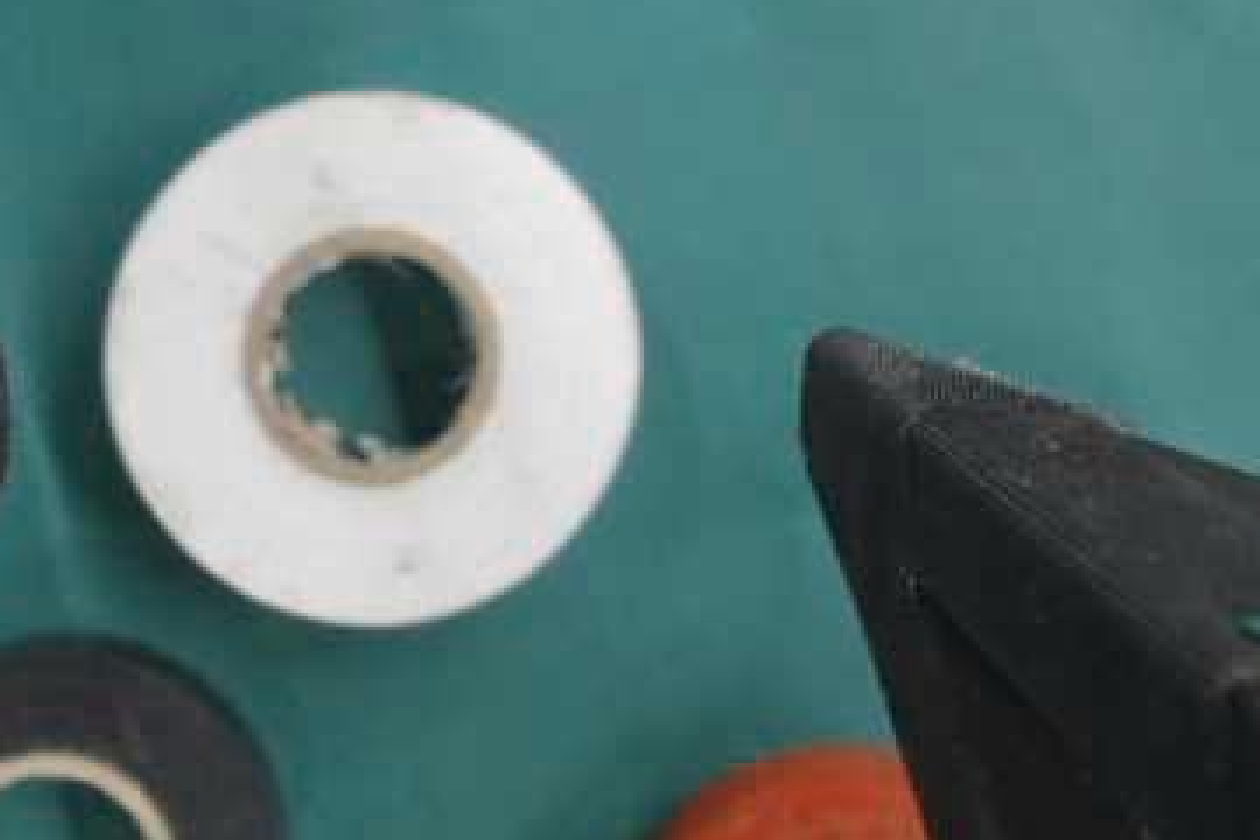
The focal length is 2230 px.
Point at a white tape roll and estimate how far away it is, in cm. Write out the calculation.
Pixel: (407, 533)
Edge pixels: (106, 358), (638, 358)
Size in the image = 638 - 106 = 532 px
Actual size ≈ 7.7 cm
Distance = focal length · actual size / size in the image = 2230 · 7.7 / 532 = 32.3 cm
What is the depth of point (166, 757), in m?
0.320
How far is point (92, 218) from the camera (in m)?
0.340
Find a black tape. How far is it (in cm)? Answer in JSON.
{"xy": [113, 701], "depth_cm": 32.0}
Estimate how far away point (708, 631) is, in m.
0.339
